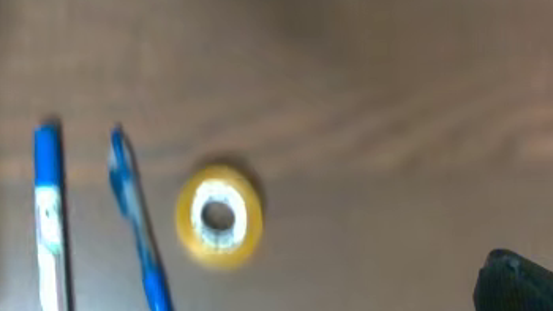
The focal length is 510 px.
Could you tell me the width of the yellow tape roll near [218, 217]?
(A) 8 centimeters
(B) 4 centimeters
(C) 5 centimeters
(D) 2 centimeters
C
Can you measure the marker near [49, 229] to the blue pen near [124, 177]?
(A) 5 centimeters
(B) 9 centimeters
A
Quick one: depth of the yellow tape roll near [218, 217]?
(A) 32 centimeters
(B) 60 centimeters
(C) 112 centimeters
A
